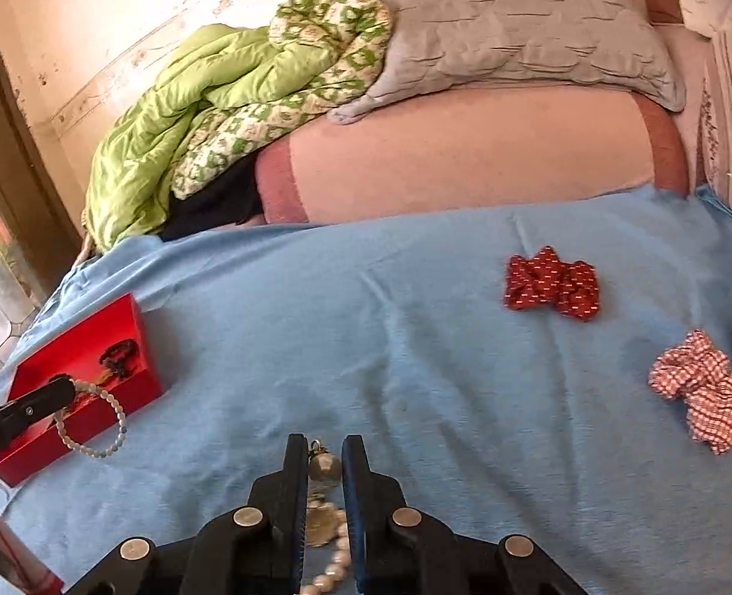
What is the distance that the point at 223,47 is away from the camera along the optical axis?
1.937 feet

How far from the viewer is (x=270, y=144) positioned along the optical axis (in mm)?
615

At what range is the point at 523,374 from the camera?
0.805ft

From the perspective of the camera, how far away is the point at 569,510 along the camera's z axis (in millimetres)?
153

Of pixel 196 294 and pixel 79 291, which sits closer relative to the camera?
pixel 196 294

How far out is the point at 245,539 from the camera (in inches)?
2.44

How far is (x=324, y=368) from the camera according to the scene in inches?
11.63

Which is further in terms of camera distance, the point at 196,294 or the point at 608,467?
the point at 196,294

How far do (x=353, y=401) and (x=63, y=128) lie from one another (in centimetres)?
137.9

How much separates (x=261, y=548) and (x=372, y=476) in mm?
38

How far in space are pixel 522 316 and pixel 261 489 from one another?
269 millimetres

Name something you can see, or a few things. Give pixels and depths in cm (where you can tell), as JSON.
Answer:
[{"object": "bracelet", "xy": [93, 422]}, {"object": "green quilt", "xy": [206, 112], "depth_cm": 65.4}, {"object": "tray", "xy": [141, 368]}, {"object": "gold pendant", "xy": [324, 466]}, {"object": "blue sheet", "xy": [386, 327], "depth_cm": 32.5}, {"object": "red checked scrunchie", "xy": [699, 388]}]

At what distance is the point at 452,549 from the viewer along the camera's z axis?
6.2 centimetres

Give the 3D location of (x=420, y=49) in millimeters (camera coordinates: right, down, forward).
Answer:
(97, -392, 476)

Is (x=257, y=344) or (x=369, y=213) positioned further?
(x=369, y=213)

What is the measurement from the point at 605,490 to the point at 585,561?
46mm

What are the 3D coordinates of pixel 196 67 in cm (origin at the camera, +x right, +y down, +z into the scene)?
(-31.1, -47.5, 56.8)

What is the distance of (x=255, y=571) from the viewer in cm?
5.6
